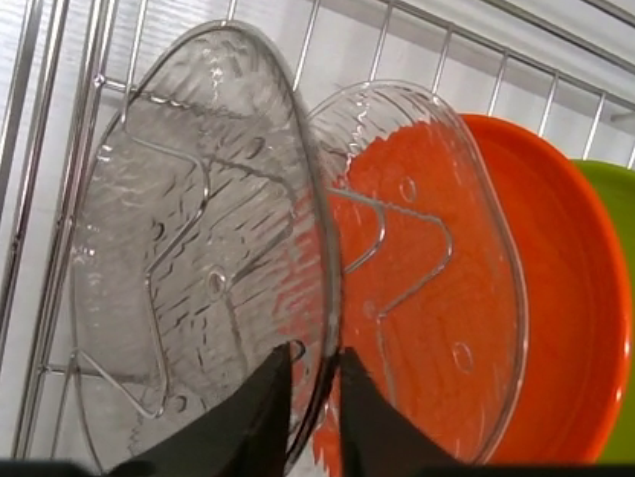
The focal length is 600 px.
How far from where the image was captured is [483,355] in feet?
0.56

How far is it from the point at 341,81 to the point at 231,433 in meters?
0.20

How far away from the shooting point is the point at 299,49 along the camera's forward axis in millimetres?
257

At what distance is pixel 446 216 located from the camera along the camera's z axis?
19.4cm

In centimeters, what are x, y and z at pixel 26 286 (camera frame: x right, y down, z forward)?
(-11.6, 1.9, 24.0)

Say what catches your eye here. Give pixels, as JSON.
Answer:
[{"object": "clear plate", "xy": [194, 248]}, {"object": "silver wire dish rack", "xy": [80, 103]}]

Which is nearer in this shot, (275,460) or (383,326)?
(275,460)

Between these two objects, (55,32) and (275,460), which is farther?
(55,32)

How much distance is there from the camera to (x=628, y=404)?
211 mm

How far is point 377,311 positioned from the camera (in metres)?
0.21

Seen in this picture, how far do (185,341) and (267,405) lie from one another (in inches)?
3.68

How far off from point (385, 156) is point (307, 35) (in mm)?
69

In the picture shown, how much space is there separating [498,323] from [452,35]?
161mm

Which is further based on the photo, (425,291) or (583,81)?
(583,81)

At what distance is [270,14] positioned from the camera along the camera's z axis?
25.1cm

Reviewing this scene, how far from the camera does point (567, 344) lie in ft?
0.56

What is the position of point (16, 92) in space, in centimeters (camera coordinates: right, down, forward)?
(-11.0, -5.3, 22.7)

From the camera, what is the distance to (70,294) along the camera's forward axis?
9.28 inches
